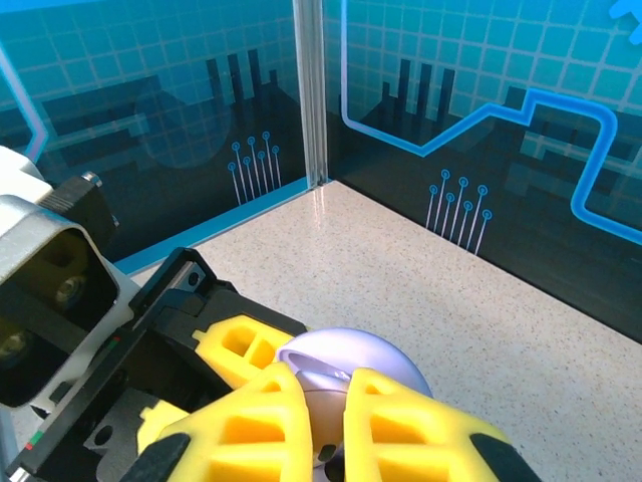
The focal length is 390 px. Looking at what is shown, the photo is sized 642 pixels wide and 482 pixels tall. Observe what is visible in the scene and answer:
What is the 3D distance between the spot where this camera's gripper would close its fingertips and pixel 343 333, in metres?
0.019

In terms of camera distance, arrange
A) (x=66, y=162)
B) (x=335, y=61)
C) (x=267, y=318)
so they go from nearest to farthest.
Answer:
(x=267, y=318) → (x=66, y=162) → (x=335, y=61)

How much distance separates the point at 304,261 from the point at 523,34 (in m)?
0.468

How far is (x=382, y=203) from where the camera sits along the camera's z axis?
84.9 cm

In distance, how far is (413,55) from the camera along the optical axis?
636 millimetres

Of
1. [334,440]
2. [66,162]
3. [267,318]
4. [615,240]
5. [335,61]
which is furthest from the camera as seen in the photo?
[335,61]

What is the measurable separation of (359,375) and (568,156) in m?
0.559

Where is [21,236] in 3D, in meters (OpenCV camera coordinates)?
(-0.070, -0.002, 0.091)

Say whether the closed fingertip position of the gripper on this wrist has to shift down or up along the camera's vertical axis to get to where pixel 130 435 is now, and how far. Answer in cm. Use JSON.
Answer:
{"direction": "down", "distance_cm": 2.4}

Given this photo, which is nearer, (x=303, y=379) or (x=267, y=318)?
(x=303, y=379)

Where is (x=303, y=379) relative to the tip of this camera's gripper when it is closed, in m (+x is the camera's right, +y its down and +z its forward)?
(-0.005, -0.006, -0.009)

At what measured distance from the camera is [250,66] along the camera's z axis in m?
0.740

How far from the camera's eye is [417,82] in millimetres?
652

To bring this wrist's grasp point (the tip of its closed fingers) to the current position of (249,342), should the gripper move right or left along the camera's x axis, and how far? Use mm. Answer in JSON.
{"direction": "left", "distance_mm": 28}

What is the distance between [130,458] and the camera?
11.5 centimetres

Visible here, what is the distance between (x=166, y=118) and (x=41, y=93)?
18.2 cm

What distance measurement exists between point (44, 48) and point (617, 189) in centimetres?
78.4

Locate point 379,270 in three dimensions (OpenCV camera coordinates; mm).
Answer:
(100, 44, 686)

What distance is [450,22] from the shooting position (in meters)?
0.566

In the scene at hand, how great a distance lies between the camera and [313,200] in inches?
34.21

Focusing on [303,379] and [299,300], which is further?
[299,300]

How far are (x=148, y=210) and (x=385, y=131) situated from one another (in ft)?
1.567

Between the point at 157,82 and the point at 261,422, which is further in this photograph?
the point at 157,82

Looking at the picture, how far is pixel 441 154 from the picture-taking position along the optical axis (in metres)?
0.677

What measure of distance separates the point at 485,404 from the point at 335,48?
0.668 meters

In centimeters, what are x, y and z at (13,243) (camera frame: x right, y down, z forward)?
(-7.1, 0.0, 9.0)

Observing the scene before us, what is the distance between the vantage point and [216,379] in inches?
5.67
